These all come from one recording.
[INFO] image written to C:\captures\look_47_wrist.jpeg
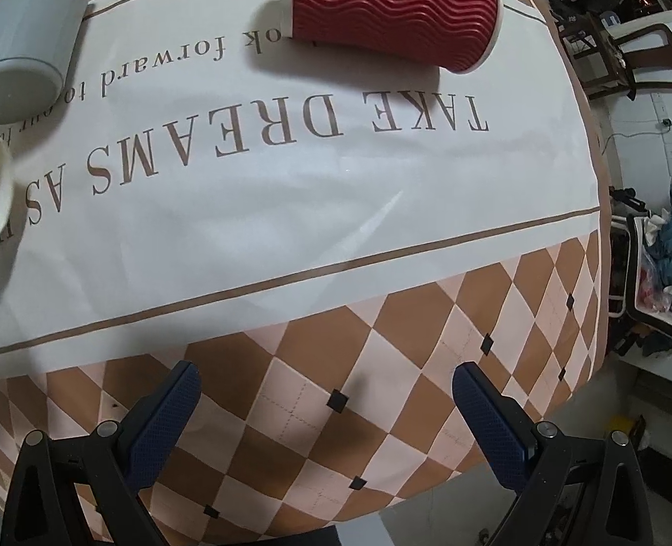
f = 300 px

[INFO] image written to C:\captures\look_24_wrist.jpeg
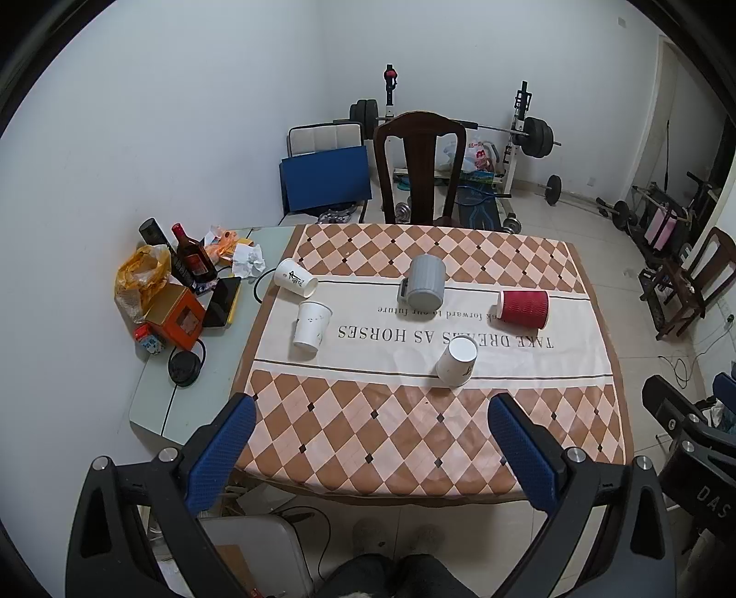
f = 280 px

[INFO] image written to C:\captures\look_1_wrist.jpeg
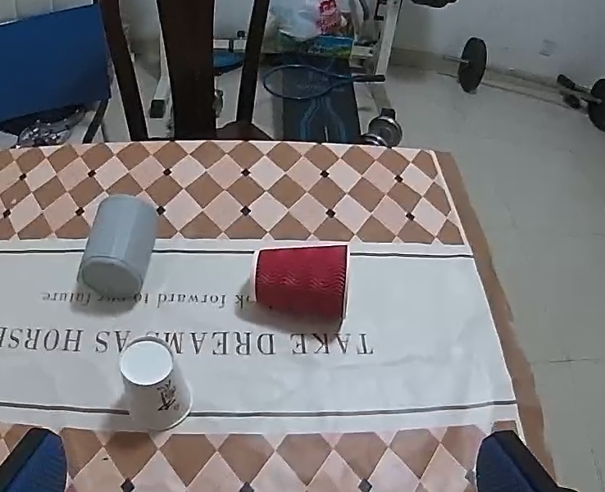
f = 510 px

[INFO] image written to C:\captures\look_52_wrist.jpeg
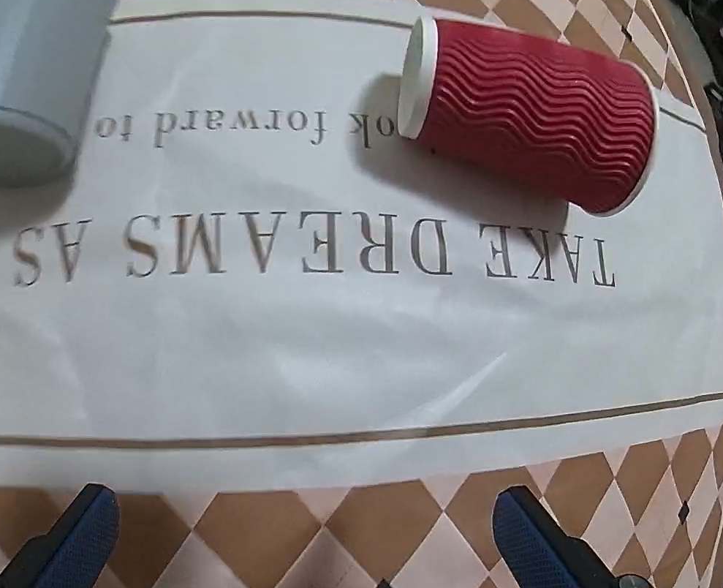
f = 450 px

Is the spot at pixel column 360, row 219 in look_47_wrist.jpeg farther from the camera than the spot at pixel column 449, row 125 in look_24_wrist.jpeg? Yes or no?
no
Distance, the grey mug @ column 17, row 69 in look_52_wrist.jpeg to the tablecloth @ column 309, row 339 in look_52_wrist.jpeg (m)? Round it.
0.17 m
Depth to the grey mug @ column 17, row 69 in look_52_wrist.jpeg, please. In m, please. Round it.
0.11 m
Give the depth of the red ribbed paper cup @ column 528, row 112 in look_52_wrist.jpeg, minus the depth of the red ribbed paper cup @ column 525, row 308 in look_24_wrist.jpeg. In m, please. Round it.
-0.30 m
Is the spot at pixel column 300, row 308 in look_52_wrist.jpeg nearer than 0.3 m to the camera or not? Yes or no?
yes
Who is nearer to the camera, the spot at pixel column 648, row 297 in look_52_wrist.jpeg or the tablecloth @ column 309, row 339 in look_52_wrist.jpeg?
the tablecloth @ column 309, row 339 in look_52_wrist.jpeg
